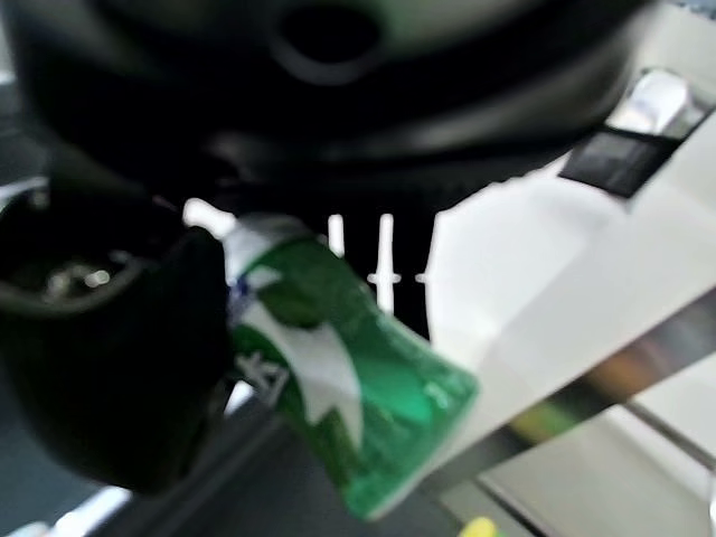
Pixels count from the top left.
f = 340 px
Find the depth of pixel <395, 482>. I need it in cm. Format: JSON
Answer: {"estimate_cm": 7.4}
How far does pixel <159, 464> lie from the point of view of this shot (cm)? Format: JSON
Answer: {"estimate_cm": 6.5}
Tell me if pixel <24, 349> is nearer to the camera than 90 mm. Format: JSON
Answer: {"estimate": true}
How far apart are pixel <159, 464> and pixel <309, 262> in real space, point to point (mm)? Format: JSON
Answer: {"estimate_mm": 51}
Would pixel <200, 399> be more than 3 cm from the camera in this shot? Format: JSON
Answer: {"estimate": true}
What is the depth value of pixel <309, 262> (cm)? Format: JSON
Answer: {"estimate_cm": 8.4}
